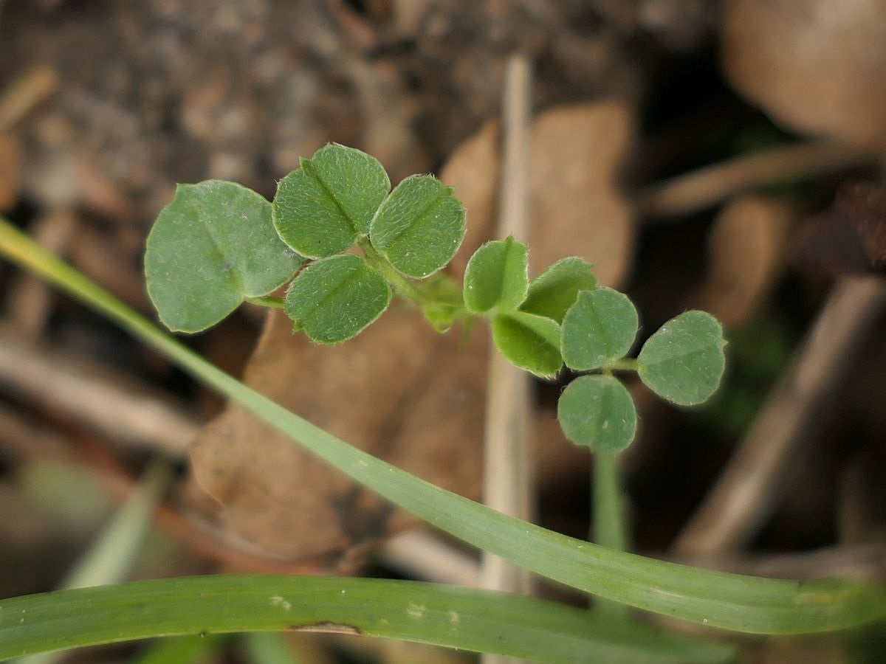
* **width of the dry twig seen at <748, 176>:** 0.3 cm
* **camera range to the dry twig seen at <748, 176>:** 10.3 cm
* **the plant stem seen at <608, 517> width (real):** 0.2 cm
